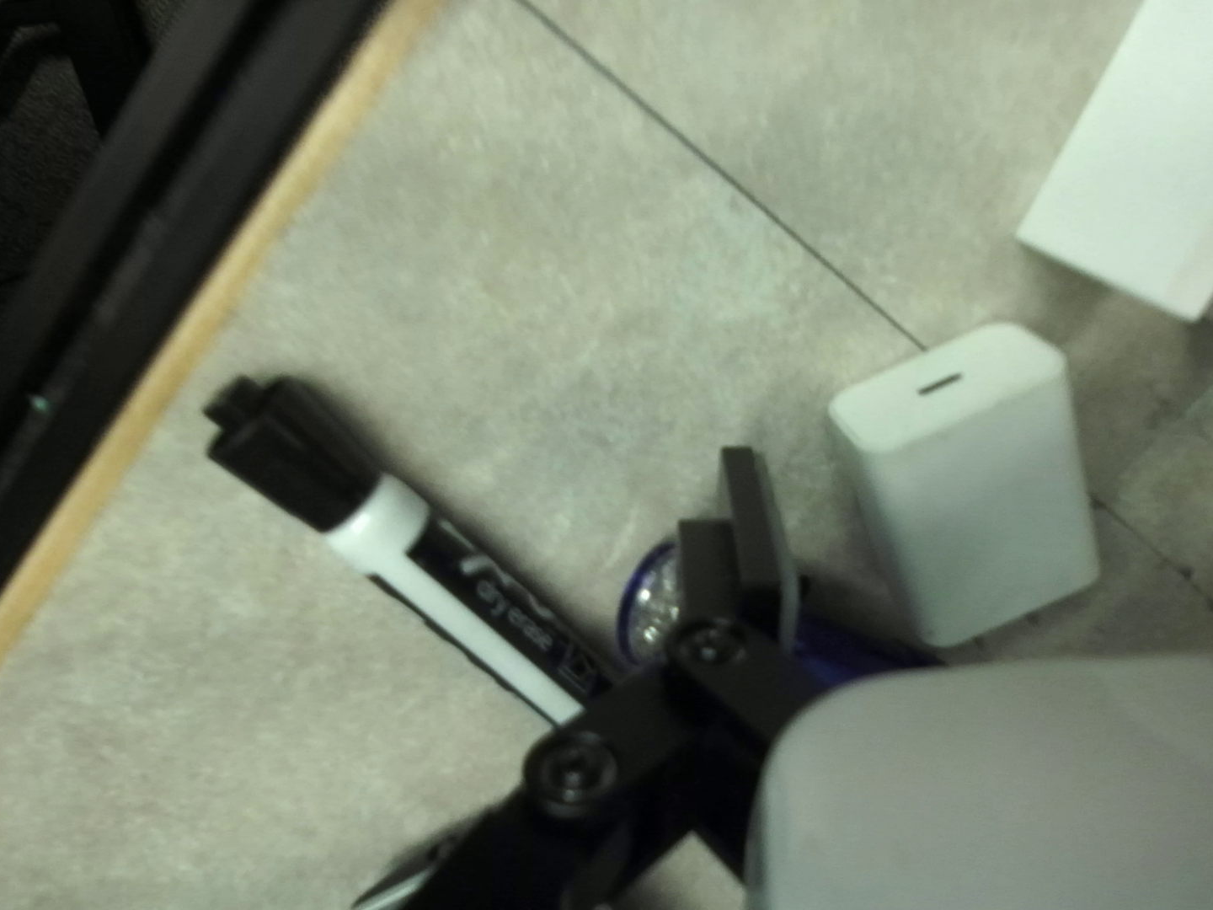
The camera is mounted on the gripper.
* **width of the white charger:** 1.6in.
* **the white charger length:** 2.3in.
